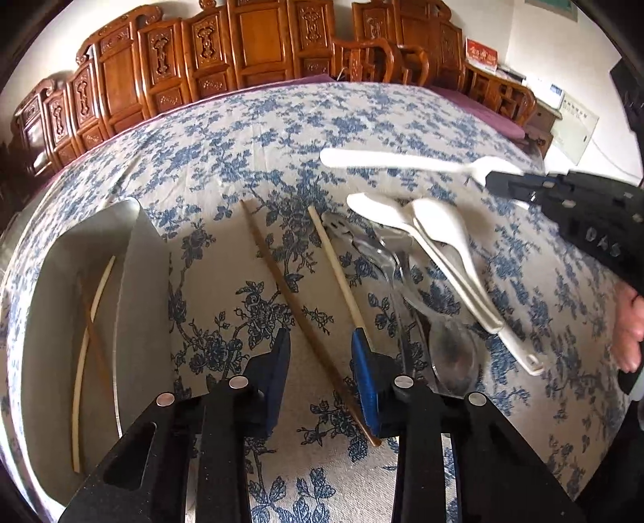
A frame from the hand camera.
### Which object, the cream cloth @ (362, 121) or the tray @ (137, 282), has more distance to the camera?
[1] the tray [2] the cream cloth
[2]

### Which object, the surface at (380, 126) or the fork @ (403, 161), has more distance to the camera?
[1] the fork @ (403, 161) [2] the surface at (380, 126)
[2]

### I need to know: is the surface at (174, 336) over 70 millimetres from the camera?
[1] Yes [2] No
[1]

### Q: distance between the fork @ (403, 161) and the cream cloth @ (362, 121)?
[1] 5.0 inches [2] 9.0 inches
[2]

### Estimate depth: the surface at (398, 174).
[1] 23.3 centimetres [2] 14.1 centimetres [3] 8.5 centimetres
[1]

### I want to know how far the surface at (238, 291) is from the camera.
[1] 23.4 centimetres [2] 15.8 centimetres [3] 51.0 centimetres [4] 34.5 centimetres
[2]

